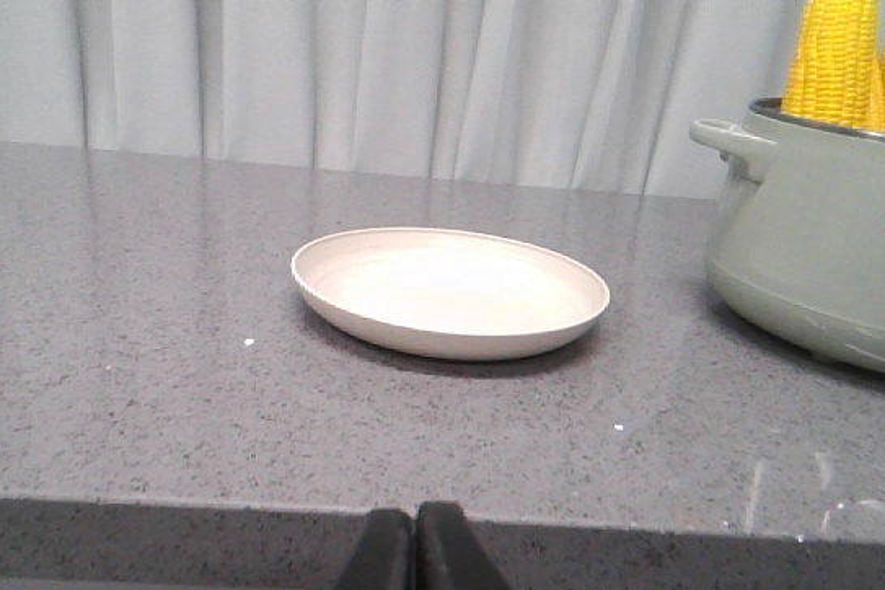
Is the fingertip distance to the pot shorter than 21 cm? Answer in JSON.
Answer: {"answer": false}
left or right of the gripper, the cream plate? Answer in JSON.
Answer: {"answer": "right"}
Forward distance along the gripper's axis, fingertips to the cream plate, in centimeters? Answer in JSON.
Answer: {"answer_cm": 41}
